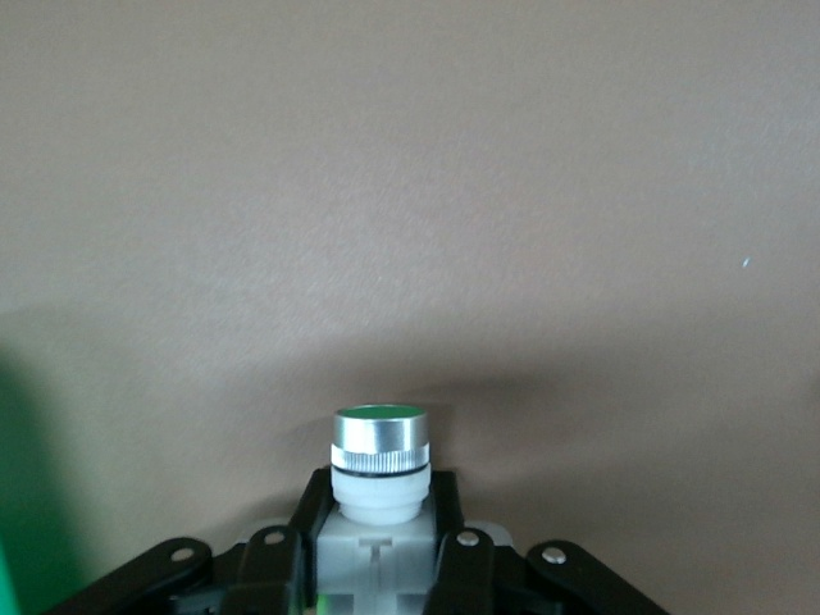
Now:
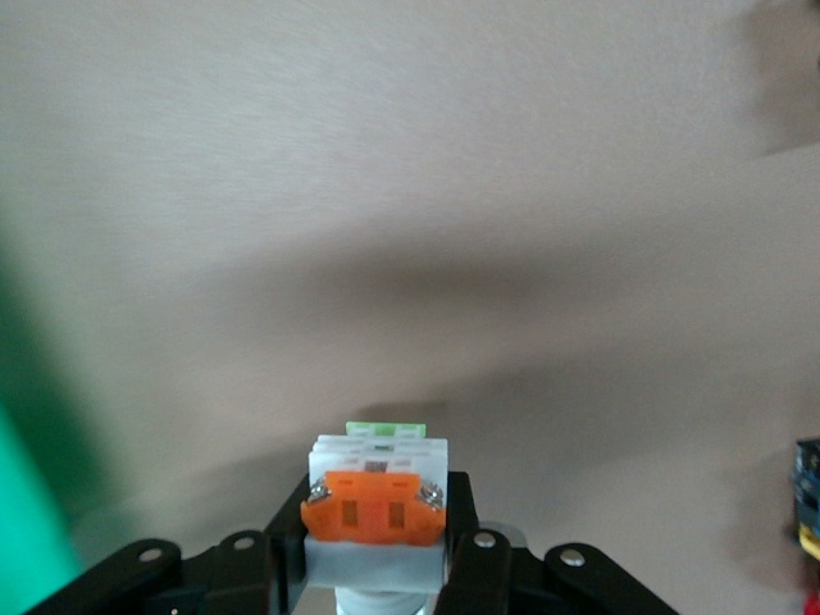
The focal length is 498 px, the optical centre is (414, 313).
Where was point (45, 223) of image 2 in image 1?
out of view
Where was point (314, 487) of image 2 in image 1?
moved
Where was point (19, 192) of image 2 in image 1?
out of view
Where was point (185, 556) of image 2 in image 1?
on the gripper
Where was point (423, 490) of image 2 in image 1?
moved
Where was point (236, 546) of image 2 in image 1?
on the gripper
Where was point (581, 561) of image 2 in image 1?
on the gripper
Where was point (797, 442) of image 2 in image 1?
out of view
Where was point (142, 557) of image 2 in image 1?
on the gripper
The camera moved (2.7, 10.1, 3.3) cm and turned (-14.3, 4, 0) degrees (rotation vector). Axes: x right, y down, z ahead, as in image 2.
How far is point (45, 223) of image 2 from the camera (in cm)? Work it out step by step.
In image 1: out of view, so can't triangulate
Estimated depth ≈ 14.7 cm
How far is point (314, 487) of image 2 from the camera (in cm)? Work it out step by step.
In image 1: it moved, so can't triangulate
Estimated depth ≈ 12.8 cm
